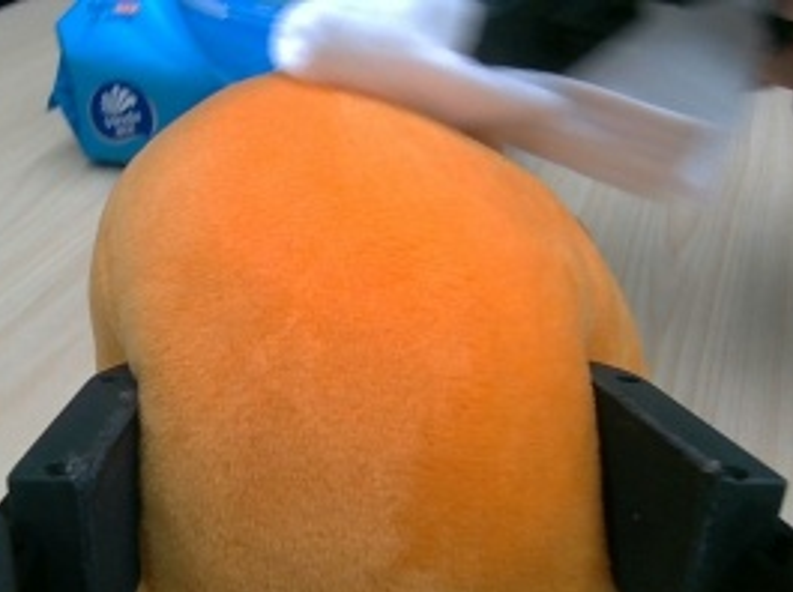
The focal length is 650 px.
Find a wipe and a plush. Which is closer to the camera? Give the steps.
Wipe: pixel (447, 67), depth ≈ 11.2 cm
Plush: pixel (372, 345), depth ≈ 7.9 cm
Depths: 7.9 < 11.2
Closer to the camera: plush
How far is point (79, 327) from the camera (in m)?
0.25
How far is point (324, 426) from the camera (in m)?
0.08
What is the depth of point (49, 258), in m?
0.28
